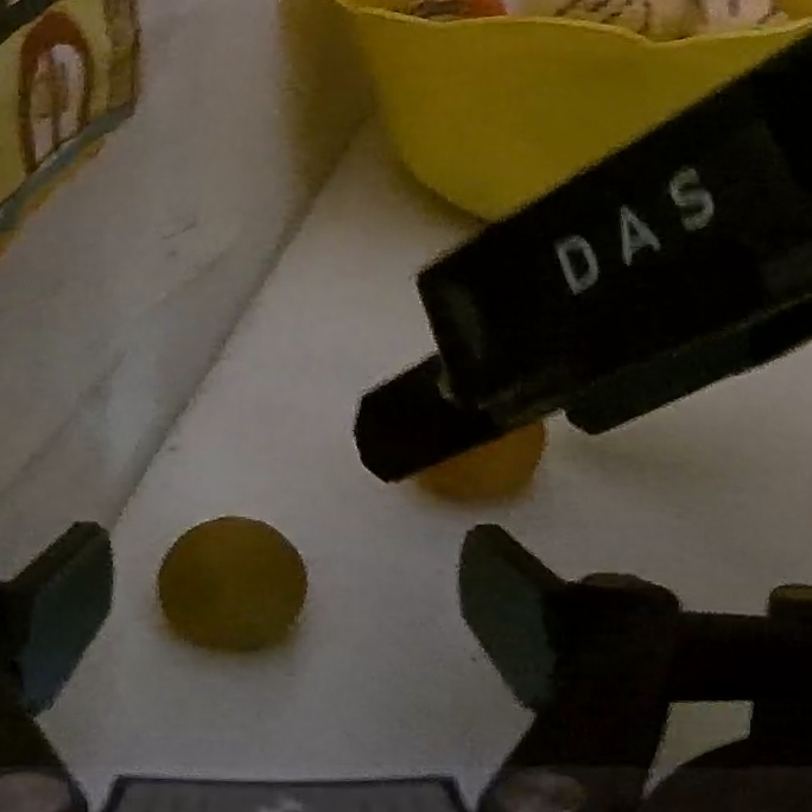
Jaw opening for the yellow fruit at (x=232, y=583) (centimetres)? Around 2.9 cm.
Distance of the small orange at (x=496, y=470) from the lens (centimetres)? Around 20.0 cm.
